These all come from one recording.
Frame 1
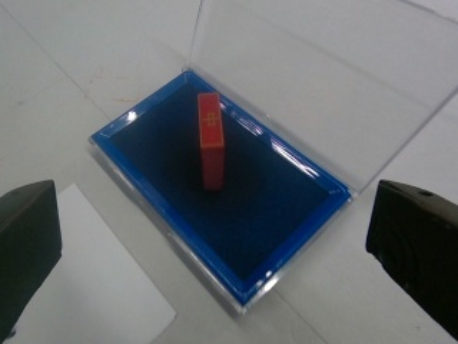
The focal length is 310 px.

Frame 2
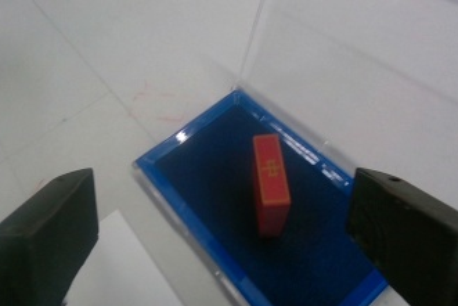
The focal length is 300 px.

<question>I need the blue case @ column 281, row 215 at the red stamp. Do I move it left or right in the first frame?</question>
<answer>Left.</answer>
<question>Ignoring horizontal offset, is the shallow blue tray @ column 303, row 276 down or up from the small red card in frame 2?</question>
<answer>Down.</answer>
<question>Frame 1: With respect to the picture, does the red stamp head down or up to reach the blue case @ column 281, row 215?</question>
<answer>Down.</answer>
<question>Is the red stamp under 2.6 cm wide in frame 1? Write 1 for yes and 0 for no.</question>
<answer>1</answer>
